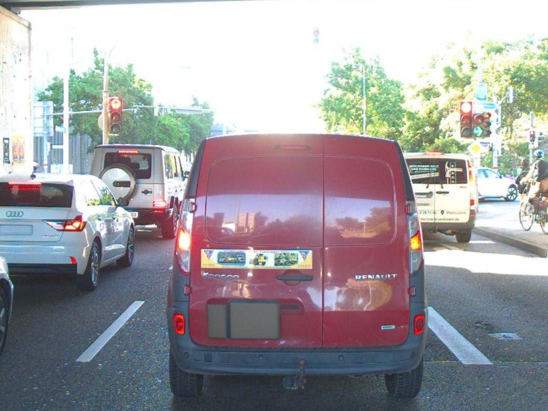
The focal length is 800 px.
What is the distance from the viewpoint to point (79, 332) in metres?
7.76

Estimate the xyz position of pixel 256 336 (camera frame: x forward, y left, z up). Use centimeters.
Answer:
(506, 11, -77)

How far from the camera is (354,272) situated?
16.7 feet

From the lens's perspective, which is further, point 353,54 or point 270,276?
point 353,54

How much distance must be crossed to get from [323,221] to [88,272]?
566cm

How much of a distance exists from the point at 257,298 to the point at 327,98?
229 feet

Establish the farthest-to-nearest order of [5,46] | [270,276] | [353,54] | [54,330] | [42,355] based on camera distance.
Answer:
[353,54]
[5,46]
[54,330]
[42,355]
[270,276]

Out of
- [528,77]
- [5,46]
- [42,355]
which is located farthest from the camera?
[528,77]

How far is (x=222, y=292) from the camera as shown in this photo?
16.7 feet

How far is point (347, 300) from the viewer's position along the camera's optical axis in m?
5.07

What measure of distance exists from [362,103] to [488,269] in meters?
62.9

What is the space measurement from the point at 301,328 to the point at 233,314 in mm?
435

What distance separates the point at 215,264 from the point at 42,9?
16.3 m

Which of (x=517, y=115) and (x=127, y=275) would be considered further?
(x=517, y=115)

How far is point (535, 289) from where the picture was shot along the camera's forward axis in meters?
10.6

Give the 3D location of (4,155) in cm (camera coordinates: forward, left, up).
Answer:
(1817, 602, 108)

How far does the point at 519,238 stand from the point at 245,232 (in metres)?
12.8

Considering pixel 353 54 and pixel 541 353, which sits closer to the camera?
pixel 541 353

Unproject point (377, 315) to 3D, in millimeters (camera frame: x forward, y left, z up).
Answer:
(5098, -657, -664)

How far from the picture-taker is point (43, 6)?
64.6ft

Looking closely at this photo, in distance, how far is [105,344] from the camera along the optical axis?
23.8ft

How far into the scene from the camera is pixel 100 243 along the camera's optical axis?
34.8 ft

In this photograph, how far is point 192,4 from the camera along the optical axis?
1922cm
